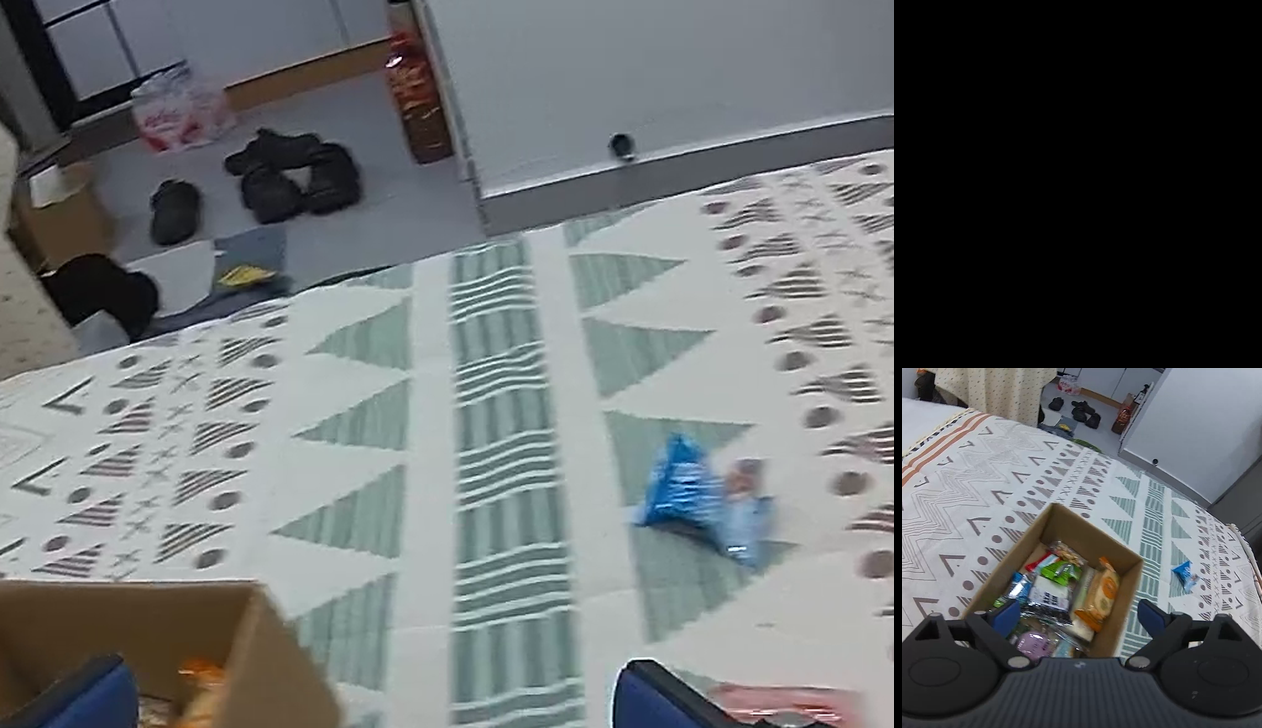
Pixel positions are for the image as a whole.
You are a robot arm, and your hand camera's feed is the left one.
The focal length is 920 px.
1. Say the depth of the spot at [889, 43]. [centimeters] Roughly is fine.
146 centimeters
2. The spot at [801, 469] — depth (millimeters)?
407 millimeters
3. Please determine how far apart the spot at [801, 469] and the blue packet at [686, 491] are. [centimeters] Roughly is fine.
6 centimeters
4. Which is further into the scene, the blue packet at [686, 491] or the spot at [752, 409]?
The spot at [752, 409]
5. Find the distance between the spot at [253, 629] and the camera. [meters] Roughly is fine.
0.29 meters
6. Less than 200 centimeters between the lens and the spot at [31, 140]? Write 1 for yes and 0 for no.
0
